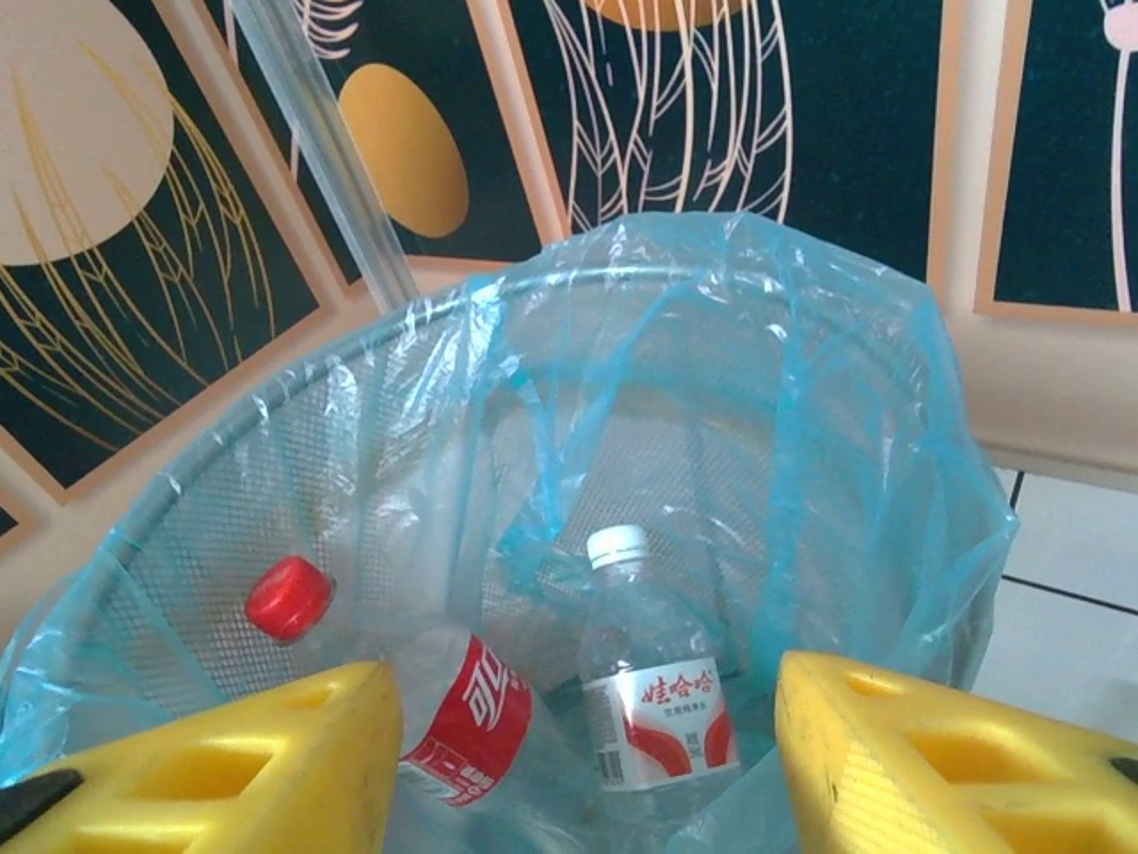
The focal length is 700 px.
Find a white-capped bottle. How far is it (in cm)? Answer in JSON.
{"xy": [662, 733], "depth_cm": 30.9}
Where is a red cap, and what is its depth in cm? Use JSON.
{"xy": [287, 604], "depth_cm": 26.1}
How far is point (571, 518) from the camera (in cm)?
34.5
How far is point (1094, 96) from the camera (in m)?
0.38
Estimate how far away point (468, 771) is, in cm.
29.2
